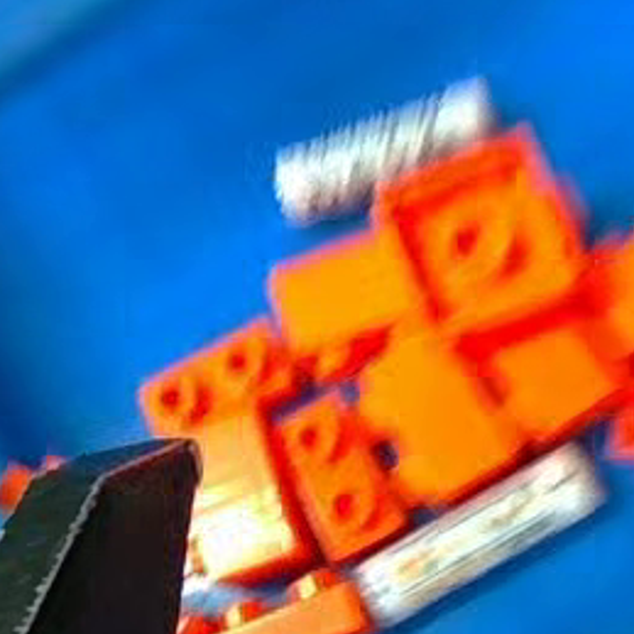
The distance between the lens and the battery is 17 cm.
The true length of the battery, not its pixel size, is 5 cm.
